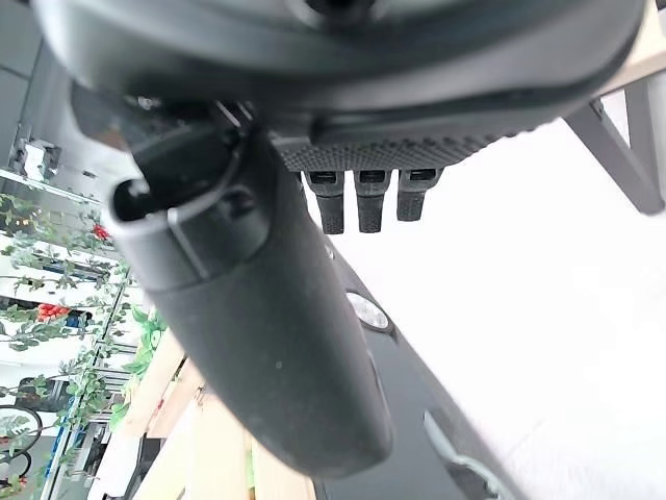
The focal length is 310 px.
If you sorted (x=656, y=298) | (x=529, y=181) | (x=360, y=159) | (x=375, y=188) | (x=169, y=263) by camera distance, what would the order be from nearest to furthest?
1. (x=169, y=263)
2. (x=360, y=159)
3. (x=375, y=188)
4. (x=656, y=298)
5. (x=529, y=181)

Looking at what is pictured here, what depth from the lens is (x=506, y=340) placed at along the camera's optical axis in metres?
0.621

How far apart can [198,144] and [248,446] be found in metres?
0.403

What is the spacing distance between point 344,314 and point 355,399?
0.071 ft

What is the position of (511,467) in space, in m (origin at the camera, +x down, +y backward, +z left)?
(0.366, -0.547, -0.315)

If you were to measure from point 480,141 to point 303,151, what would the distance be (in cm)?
3.8

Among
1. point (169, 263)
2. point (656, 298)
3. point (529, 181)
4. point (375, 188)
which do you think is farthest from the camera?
point (529, 181)

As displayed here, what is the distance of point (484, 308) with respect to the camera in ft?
2.216

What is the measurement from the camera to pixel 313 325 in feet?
0.219

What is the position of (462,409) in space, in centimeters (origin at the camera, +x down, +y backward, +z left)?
(31.5, -65.1, -27.1)

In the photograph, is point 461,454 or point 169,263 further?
point 461,454

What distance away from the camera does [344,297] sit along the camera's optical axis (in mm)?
78

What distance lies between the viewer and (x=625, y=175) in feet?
1.361

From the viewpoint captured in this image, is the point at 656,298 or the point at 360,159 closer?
the point at 360,159

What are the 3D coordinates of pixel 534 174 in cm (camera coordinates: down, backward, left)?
(-17.9, -66.5, -42.9)

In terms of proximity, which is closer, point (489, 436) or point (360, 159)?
point (360, 159)

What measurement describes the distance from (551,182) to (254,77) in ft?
2.472

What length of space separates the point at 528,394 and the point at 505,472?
13.9 centimetres

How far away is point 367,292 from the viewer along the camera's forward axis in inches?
39.53

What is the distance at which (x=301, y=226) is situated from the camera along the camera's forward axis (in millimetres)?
64

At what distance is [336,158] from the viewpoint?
78 mm

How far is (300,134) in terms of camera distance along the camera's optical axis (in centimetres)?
6.2

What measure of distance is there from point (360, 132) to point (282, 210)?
0.069 feet
